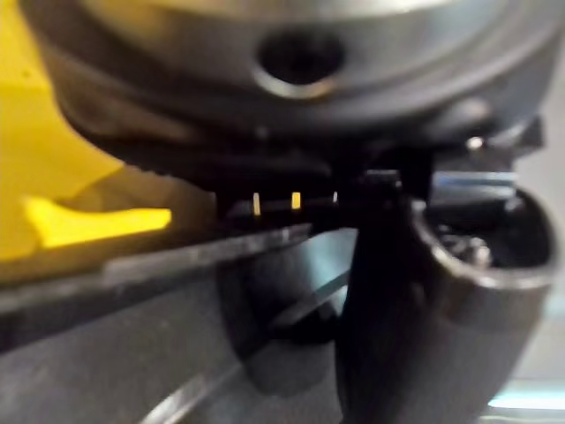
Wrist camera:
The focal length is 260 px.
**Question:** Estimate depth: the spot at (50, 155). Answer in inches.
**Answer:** I'd say 2.7 inches.

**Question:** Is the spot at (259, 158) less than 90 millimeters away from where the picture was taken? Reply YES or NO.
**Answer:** YES

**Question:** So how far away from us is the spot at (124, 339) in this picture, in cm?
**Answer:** The spot at (124, 339) sits about 5.8 centimeters away.

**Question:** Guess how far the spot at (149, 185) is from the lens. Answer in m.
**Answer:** Looks like 0.086 meters.

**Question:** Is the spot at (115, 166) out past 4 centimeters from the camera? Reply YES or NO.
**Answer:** YES

